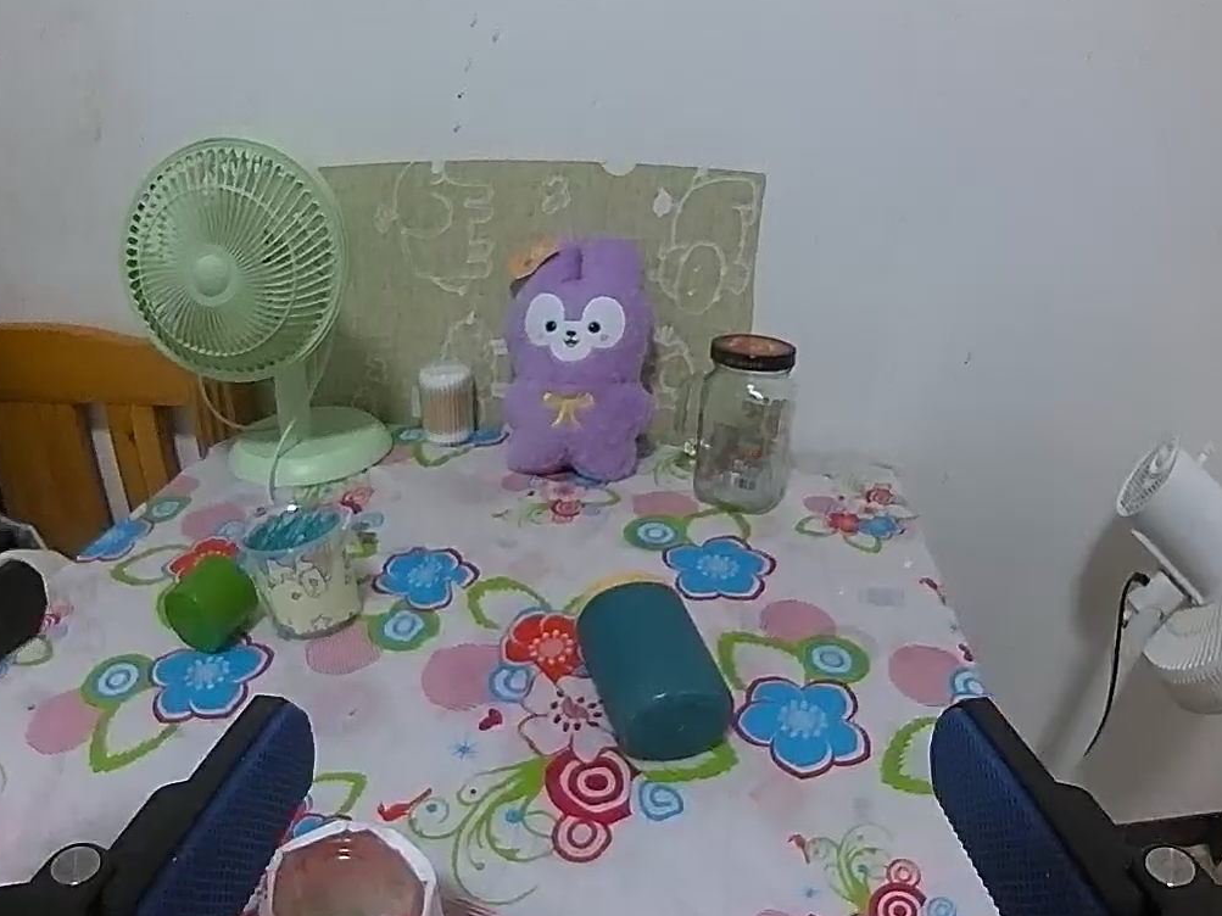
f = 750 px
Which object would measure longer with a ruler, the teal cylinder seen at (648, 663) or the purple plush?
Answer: the purple plush
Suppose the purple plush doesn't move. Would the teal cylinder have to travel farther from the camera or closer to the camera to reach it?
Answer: farther
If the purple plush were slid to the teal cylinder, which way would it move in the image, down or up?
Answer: down
